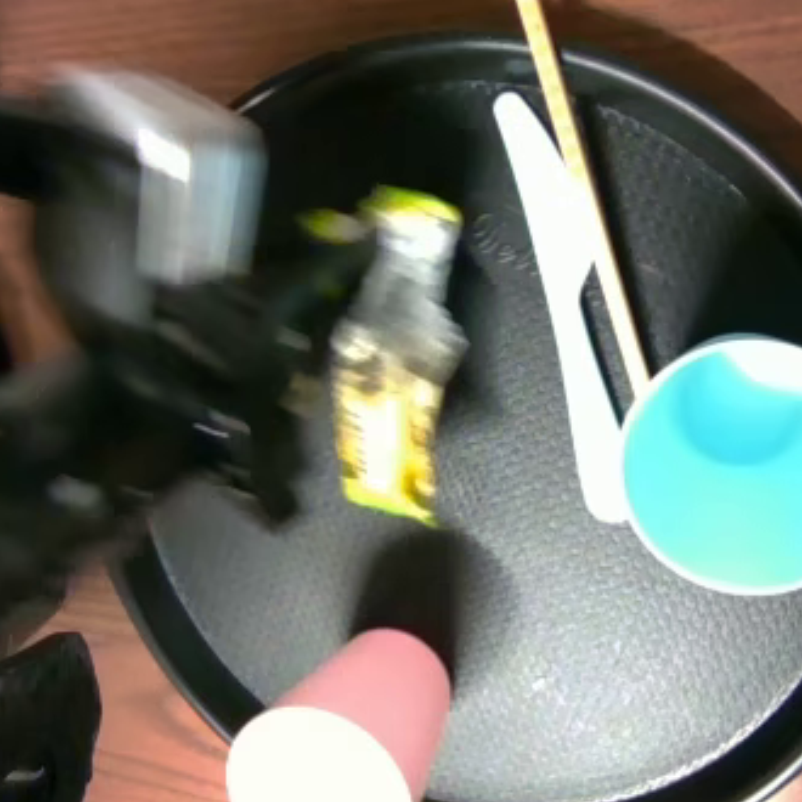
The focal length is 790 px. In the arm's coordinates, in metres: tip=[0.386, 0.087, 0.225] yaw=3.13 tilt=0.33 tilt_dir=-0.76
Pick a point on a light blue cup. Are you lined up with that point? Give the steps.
Light blue cup: pixel (754, 443)
Spot straight below the gripper: (623, 421)
Offset right in the image ≈ 0.043 m
Offset up in the image ≈ -0.019 m
Image right, in the arm's axes = (cos(yaw), sin(yaw)) = (cos(3.13), sin(3.13)) = (-1.000, 0.012)
Image up, in the arm's axes = (-sin(yaw), cos(yaw)) = (-0.012, -1.000)
Move = offset right × image right + offset up × image up = 0.043 × (-1.000, 0.012) + (-0.019) × (-0.012, -1.000) = (-0.043, 0.020) m
Target = tip + move = (0.386, 0.087) + (-0.043, 0.020) = (0.343, 0.107) m
Distance to move = √((-0.043)² + 0.020²) = 0.047 m
Lined up (within 0.02 m)? 0.047 ≥ 0.02, so no
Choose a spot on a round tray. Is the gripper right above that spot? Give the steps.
Round tray: pixel (657, 693)
Spot straight below the gripper: (623, 421)
Offset right in the image ≈ 0.012 m
Offset up in the image ≈ -0.138 m
Image right, in the arm's axes = (cos(yaw), sin(yaw)) = (cos(3.13), sin(3.13)) = (-1.000, 0.012)
Image up, in the arm's axes = (-sin(yaw), cos(yaw)) = (-0.012, -1.000)
Move = offset right × image right + offset up × image up = 0.012 × (-1.000, 0.012) + (-0.138) × (-0.012, -1.000) = (-0.010, 0.138) m
Target = tip + move = (0.386, 0.087) + (-0.010, 0.138) = (0.376, 0.225) m
Distance to move = √((-0.010)² + 0.138²) = 0.138 m
Lined up (within 0.02 m)? 0.138 ≥ 0.02, so no
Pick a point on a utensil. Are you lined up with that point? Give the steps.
Utensil: pixel (548, 193)
Spot straight below the gripper: (623, 421)
Offset right in the image ≈ -0.038 m
Offset up in the image ≈ 0.073 m
Image right, in the arm's axes = (cos(yaw), sin(yaw)) = (cos(3.13), sin(3.13)) = (-1.000, 0.012)
Image up, in the arm's axes = (-sin(yaw), cos(yaw)) = (-0.012, -1.000)
Move = offset right × image right + offset up × image up = -0.038 × (-1.000, 0.012) + 0.073 × (-0.012, -1.000) = (0.037, -0.073) m
Target = tip + move = (0.386, 0.087) + (0.037, -0.073) = (0.423, 0.014) m
Distance to move = √(0.037² + (-0.073)²) = 0.082 m
Lined up (within 0.02 m)? 0.082 ≥ 0.02, so no
